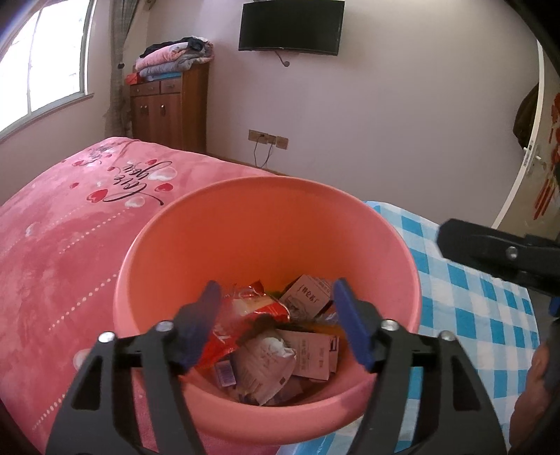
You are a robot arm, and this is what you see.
**Question:** How much is the distance from the pink bucket near x=245, y=223 to the point at x=298, y=83? Use cm. Format: JSON
**Answer:** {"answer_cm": 140.2}

**Question:** How much is the distance from the point at x=352, y=401 to the point at x=302, y=292? Use cm. Format: JSON
**Answer:** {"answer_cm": 18.4}

**Question:** How much is the distance from the point at x=261, y=107 to the point at x=267, y=93? Use cm. Format: JSON
**Answer:** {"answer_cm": 12.4}

**Question:** How much is the distance from the point at x=107, y=260 to the point at x=381, y=155? Use cm. Format: JSON
**Answer:** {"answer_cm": 149.3}

